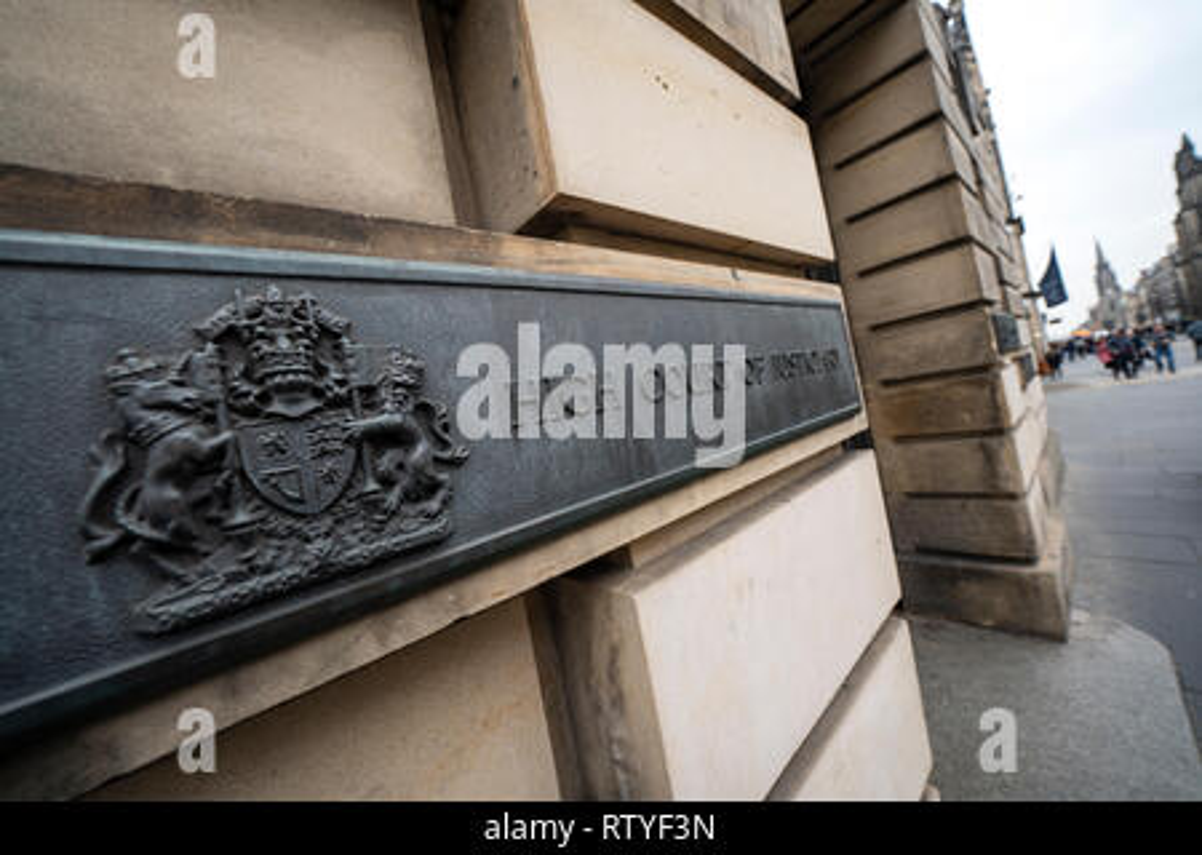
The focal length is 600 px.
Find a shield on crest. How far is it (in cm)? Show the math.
Pixel: (297, 460)
Endpoints: (239, 452), (353, 468)
Apparent size = √((353 − 239)² + (468 − 452)²) = 115 px
Physical size ≈ 8.1 cm
Depth = focal length × physical size ÷ apparent size = 600 × 8.1 ÷ 115 = 42.3 cm
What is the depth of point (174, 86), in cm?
48.4
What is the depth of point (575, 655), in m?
0.617
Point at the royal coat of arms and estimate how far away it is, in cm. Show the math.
Pixel: (265, 460)
Endpoints: (84, 519), (444, 407)
Apparent size = √((444 − 84)² + (519 − 407)²) = 377 px
Physical size ≈ 25.7 cm
Depth = focal length × physical size ÷ apparent size = 600 × 25.7 ÷ 377 = 40.9 cm
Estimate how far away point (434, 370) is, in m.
0.483
